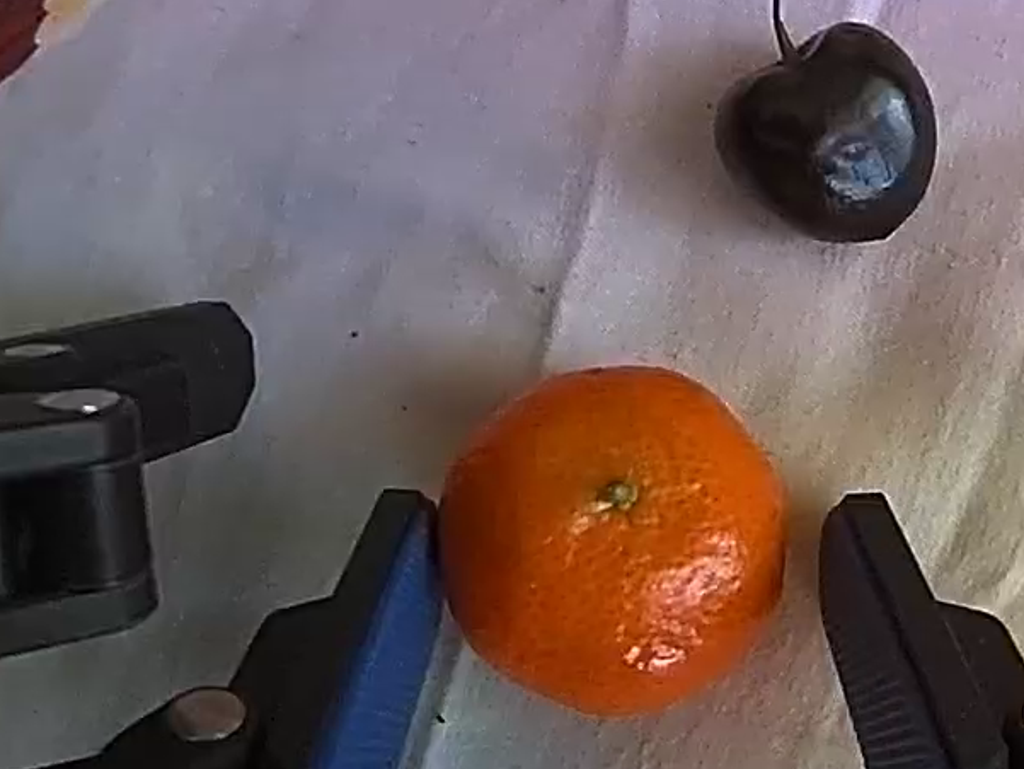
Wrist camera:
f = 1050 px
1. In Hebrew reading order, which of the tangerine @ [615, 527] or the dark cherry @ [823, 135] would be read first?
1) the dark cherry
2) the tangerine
1)
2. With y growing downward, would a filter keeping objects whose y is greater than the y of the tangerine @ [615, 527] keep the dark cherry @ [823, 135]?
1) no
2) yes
1)
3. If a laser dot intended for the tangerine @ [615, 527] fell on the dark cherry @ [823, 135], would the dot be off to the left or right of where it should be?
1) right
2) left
1)
